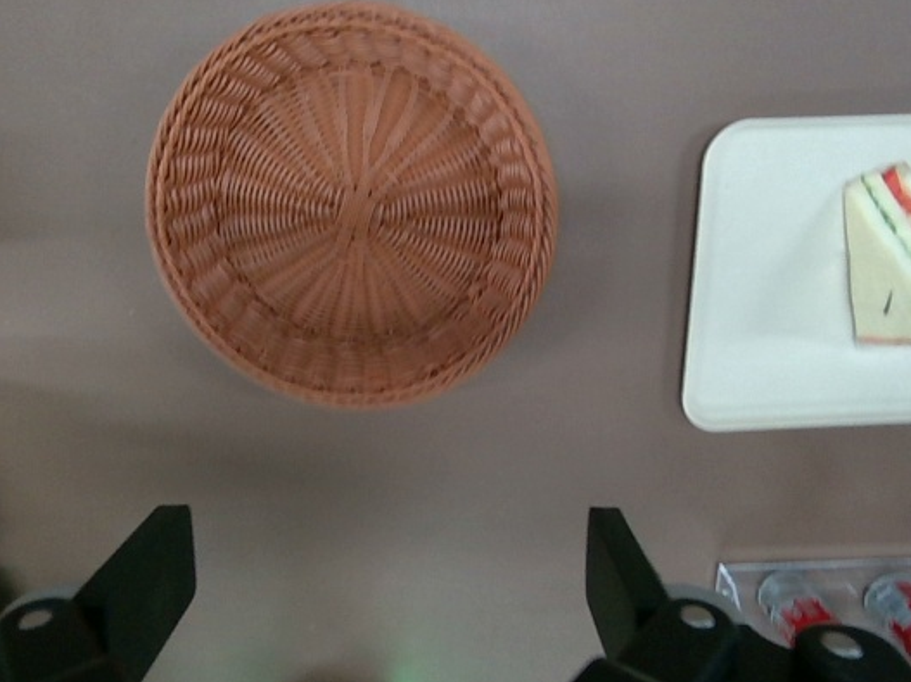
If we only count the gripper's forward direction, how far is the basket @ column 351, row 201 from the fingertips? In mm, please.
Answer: 364mm
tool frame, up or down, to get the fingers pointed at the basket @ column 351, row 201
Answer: up
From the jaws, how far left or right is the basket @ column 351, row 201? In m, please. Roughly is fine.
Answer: 0.06m left
